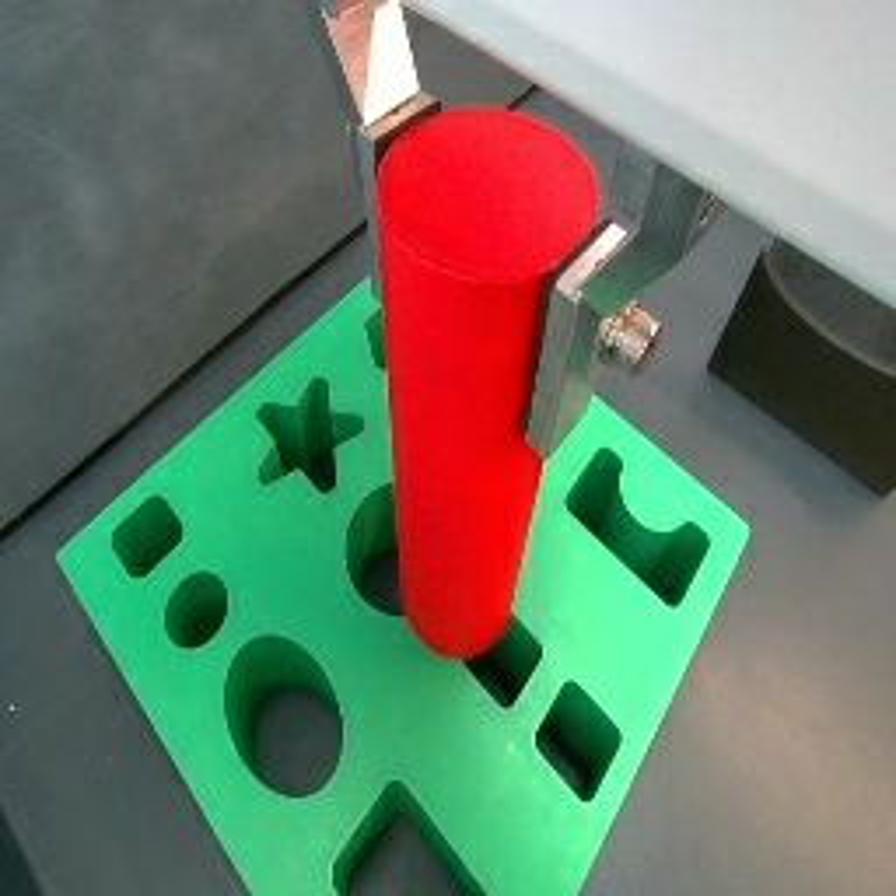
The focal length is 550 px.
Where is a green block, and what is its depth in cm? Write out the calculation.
Position in the image: (229, 575)
Edges: (123, 493), (641, 756)
Size in pixels = sqrt((641 - 123)**2 + (756 - 493)**2) = 581 px
Real size ~ 24.6 cm
Depth = focal length * real size / size in pixels = 550 * 24.6 / 581 = 23.3 cm
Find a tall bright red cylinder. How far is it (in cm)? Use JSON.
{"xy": [477, 208], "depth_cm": 11.8}
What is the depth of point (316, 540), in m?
0.252
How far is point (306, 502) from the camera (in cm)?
26.1
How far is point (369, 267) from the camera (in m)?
0.411
